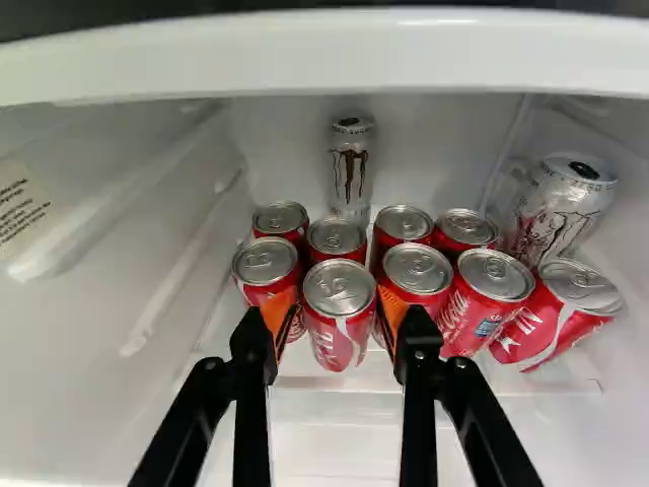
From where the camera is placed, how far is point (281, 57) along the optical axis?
0.216ft

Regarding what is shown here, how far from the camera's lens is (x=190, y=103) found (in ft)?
0.768

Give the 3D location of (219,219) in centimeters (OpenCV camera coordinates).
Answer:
(-14.1, -4.2, 29.4)

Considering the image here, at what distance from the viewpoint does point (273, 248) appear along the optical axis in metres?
0.201

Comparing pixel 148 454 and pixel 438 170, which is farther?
pixel 438 170

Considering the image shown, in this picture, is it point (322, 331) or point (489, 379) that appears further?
point (489, 379)

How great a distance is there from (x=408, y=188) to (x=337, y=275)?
26.6 cm

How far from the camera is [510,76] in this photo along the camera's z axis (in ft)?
0.217

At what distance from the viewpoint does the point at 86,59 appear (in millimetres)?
67

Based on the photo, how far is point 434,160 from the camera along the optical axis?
0.353 m

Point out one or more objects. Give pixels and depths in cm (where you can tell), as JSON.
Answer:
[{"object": "shelf", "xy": [335, 386]}, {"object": "tall white energy-drink can", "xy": [349, 179], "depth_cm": 31.8}]

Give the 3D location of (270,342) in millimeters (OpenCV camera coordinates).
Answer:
(-35, 48, 132)

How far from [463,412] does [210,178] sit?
30.6 centimetres

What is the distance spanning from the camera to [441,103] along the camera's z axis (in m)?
0.307

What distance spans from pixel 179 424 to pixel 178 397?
0.014 m

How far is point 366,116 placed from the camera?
1.040 ft

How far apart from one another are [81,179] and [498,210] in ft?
1.424

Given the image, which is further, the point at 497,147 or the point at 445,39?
the point at 497,147
